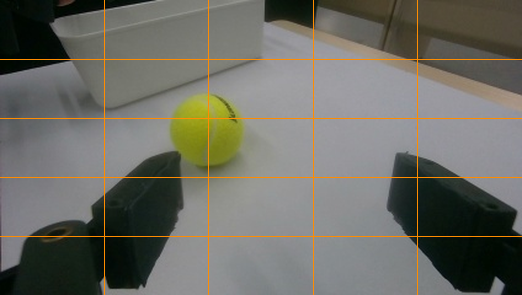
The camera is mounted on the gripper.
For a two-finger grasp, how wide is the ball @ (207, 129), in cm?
6.4 cm.

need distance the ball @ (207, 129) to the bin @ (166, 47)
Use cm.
18.3 cm.

